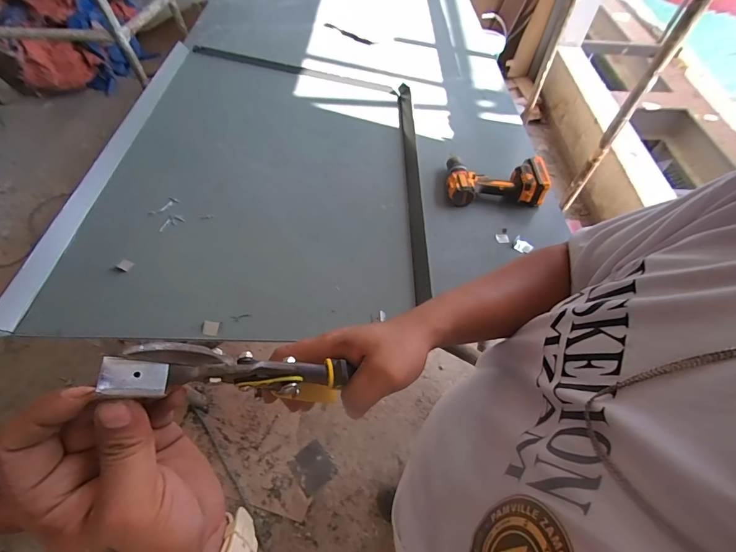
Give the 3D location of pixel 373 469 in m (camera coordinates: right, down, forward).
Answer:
(0.019, 0.716, 1.297)

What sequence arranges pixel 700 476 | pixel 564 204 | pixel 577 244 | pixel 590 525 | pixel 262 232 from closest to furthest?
pixel 700 476 < pixel 590 525 < pixel 577 244 < pixel 262 232 < pixel 564 204

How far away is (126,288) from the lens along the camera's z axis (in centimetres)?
74.2

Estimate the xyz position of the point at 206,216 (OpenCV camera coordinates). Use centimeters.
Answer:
(-39.2, -14.5, 85.1)

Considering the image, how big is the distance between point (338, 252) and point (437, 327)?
632 mm

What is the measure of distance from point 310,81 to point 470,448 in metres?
1.22

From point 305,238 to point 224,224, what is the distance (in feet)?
0.65

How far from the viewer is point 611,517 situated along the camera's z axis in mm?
172

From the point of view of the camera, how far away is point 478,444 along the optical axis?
0.986 ft

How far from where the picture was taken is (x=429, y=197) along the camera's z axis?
92.0 centimetres

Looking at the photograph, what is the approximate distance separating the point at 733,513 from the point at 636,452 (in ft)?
0.14

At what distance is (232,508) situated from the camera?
1198mm

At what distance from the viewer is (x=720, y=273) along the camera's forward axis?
20.3 cm

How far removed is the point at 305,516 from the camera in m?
1.21

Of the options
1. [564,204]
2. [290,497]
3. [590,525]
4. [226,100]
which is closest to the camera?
[590,525]

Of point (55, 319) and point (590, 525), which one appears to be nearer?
point (590, 525)

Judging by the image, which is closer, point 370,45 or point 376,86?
point 376,86

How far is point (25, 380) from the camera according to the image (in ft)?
4.74

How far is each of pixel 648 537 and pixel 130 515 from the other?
24.5 cm

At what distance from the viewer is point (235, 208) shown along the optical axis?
0.88m

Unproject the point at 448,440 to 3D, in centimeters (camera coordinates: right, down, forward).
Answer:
(8.3, 17.1, 36.3)

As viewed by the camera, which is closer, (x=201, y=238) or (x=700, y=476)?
(x=700, y=476)

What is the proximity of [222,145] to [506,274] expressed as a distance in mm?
938
